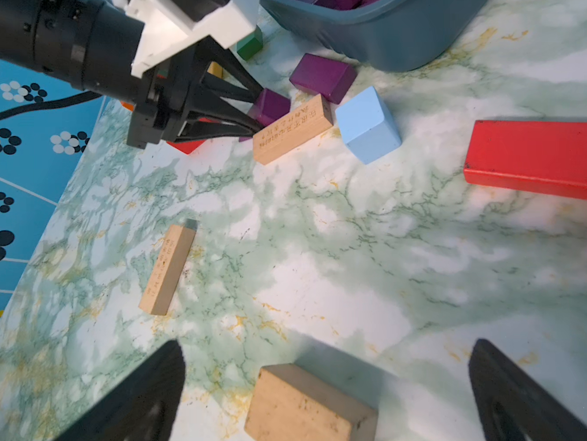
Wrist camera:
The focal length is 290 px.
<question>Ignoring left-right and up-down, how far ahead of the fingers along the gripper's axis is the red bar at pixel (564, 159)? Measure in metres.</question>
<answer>0.062 m</answer>
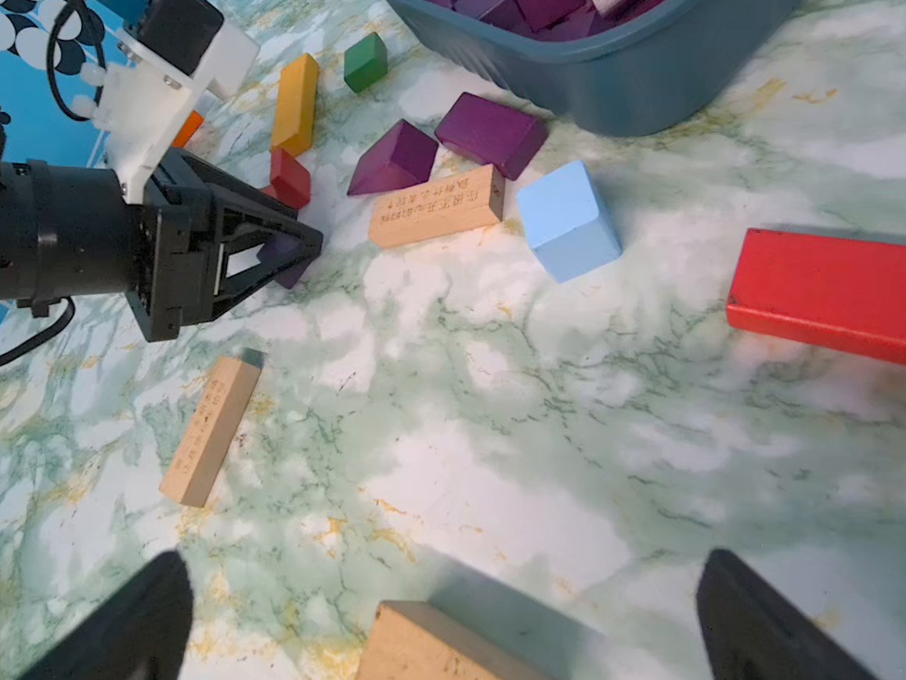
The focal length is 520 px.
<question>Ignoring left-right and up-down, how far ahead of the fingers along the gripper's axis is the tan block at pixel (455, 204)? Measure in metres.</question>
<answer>0.183 m</answer>
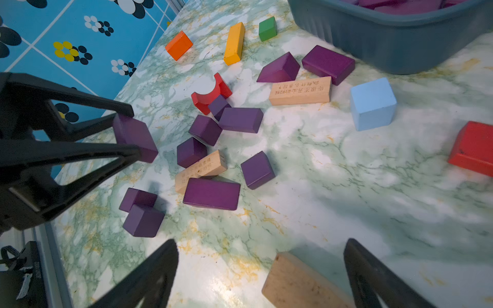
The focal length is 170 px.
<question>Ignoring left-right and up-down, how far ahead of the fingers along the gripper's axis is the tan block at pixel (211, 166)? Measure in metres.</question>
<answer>0.125 m</answer>
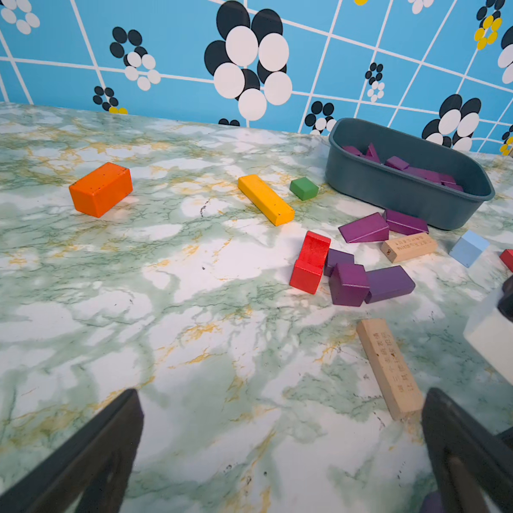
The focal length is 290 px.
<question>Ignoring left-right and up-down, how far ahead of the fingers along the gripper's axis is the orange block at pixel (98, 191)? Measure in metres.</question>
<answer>0.229 m</answer>
